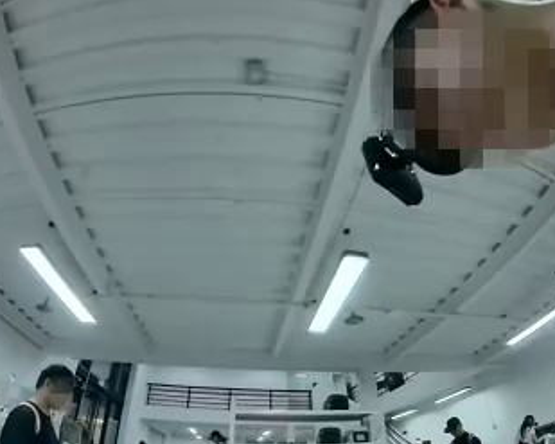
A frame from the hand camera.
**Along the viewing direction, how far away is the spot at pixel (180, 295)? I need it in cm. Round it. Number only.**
285

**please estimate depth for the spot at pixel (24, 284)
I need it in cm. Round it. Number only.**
255

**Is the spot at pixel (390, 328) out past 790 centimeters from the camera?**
no

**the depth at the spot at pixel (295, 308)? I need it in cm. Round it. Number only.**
283

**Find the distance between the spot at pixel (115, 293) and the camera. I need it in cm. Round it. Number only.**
264

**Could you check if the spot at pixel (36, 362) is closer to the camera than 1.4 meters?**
no

